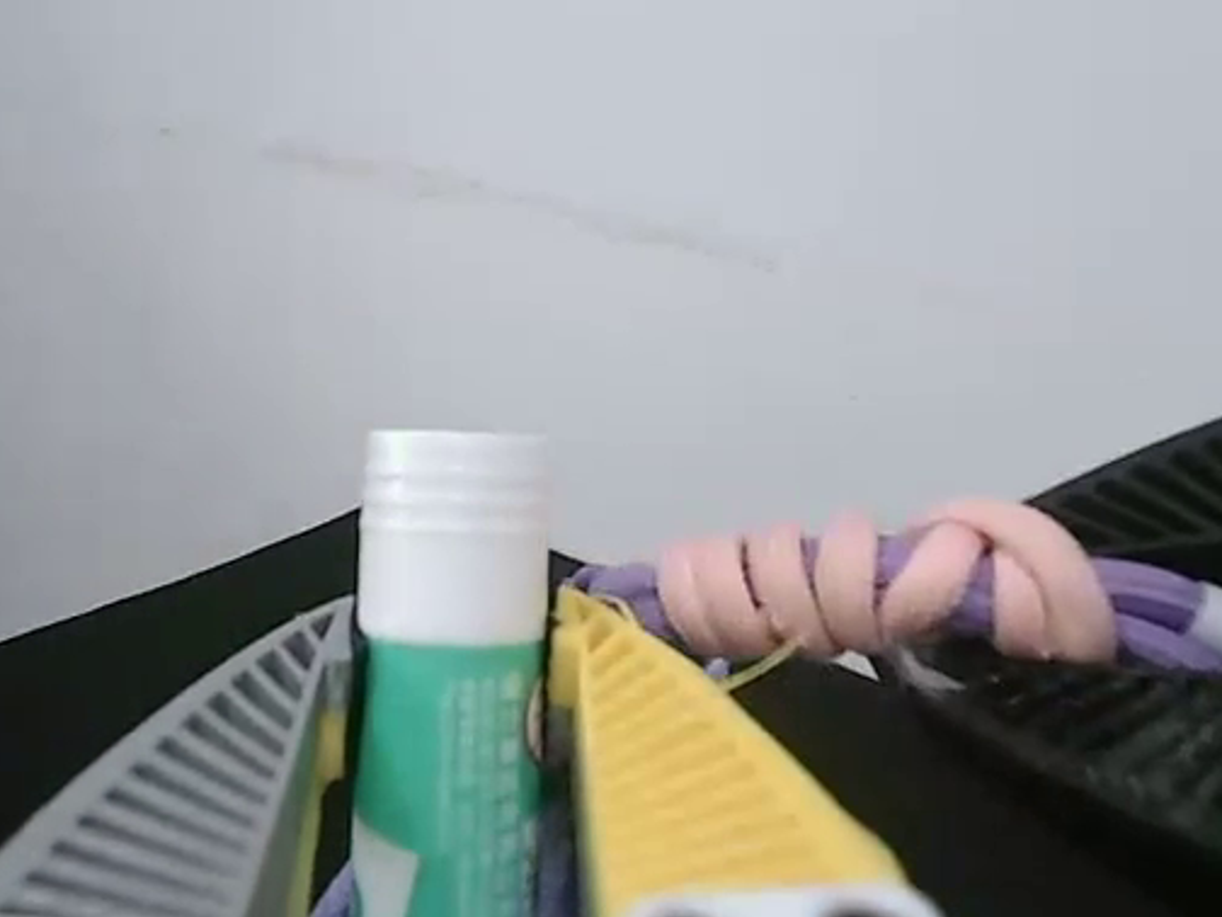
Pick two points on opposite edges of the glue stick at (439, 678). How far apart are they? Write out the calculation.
Actual size ≈ 1.8 cm
Edge pixels: (359, 677), (540, 680)
Size in the image = sqrt((540 - 359)^2 + (680 - 677)^2) = 181 px
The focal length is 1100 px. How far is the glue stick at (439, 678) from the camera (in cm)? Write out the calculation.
Distance from the camera = focal length * actual size / size in the image = 1100 * 1.8 / 181 = 10.9 cm
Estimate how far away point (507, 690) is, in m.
0.108
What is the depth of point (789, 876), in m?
0.073
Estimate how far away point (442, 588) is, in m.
0.109
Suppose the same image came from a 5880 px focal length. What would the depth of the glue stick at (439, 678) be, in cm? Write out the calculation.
Distance from the camera = focal length * actual size / size in the image = 5880 * 1.8 / 181 = 58.5 cm
